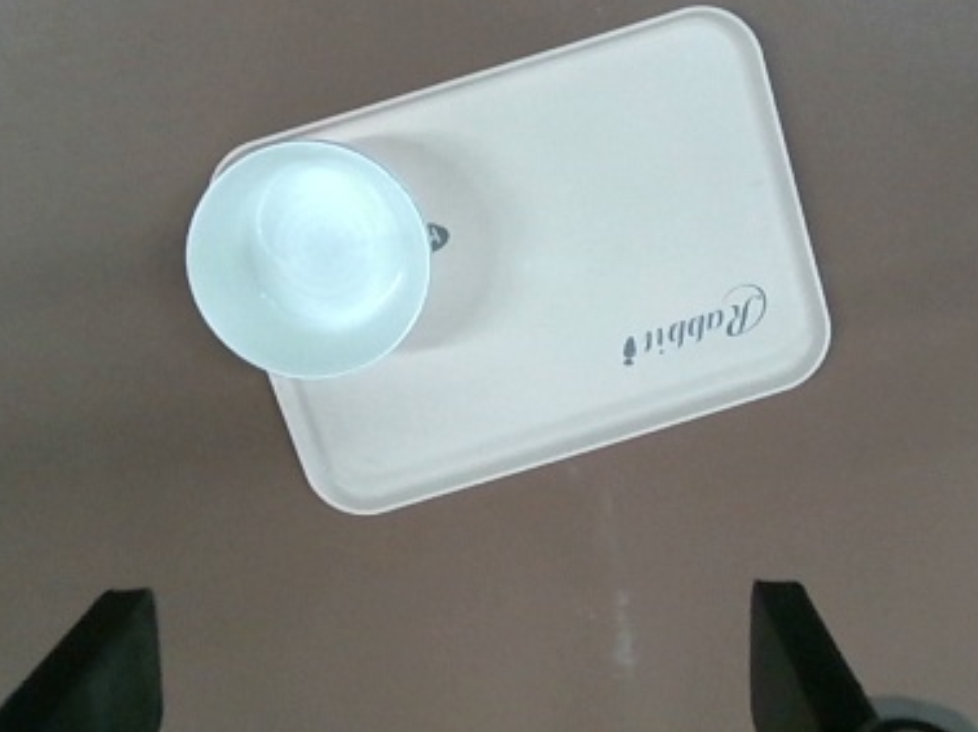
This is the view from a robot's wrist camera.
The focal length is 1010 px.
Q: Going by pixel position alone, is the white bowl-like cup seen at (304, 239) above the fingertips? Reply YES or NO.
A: YES
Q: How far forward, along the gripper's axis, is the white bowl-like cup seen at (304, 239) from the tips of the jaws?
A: 14.5 in
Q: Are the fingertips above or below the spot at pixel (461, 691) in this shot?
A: above
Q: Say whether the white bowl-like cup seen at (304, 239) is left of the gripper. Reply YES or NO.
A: YES
